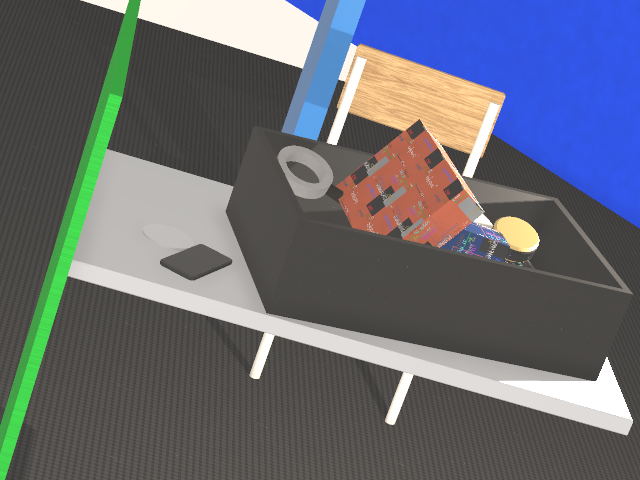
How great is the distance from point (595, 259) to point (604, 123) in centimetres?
427.0

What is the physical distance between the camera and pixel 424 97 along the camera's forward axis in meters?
5.20

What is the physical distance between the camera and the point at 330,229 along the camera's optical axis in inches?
119.88

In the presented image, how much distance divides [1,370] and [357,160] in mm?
1567

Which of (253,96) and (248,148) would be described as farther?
(253,96)

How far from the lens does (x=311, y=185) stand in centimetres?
329.9

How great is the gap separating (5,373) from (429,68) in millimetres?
1412

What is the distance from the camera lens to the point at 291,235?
304.6 centimetres

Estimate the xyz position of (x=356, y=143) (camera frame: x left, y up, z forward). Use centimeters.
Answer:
(-13.7, 36.3, 723.7)

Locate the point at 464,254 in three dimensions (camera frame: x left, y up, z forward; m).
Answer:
(-0.235, -0.024, 3.125)

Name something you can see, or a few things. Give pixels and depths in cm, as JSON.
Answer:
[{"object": "can", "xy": [518, 238], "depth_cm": 334.2}, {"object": "phone", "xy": [196, 262], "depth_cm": 316.0}]

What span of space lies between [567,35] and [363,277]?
4740 millimetres

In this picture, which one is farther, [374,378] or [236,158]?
[236,158]

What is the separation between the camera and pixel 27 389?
3099mm

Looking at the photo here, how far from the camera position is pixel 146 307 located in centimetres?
528.1

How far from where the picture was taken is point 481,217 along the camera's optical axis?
3404 mm

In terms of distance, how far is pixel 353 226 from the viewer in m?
3.26

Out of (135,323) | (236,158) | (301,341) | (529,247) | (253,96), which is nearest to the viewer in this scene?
(301,341)
